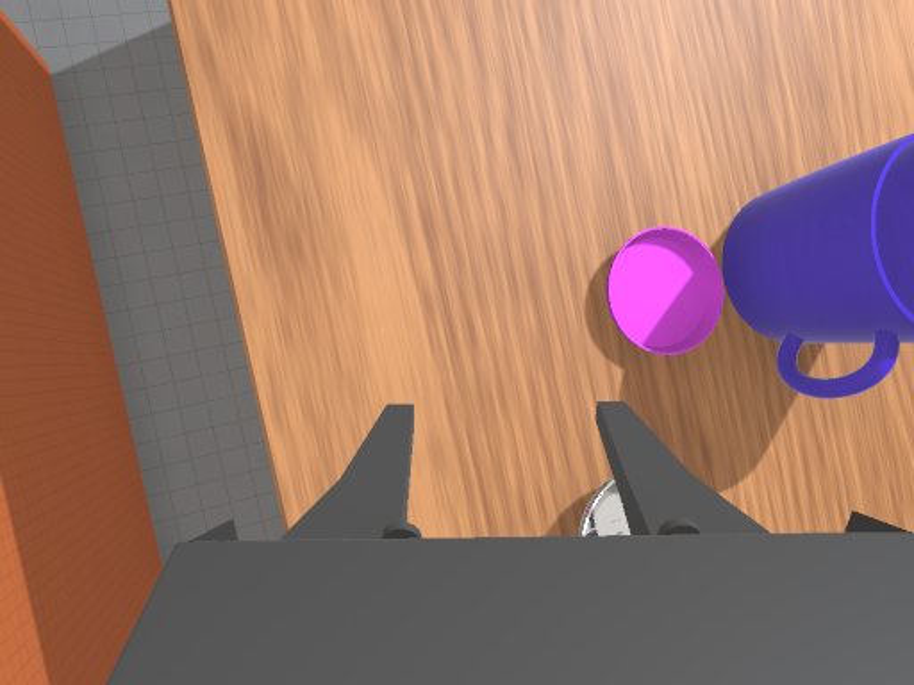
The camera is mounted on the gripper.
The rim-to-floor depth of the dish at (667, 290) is 0.4 inches.
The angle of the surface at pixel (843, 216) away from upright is 0 deg.
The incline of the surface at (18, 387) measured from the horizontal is 90 deg.
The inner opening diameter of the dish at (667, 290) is 2.7 inches.
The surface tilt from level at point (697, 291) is 2 deg.
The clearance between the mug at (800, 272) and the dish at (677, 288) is 0.4 inches.
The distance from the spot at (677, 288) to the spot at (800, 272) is 2.6 inches.
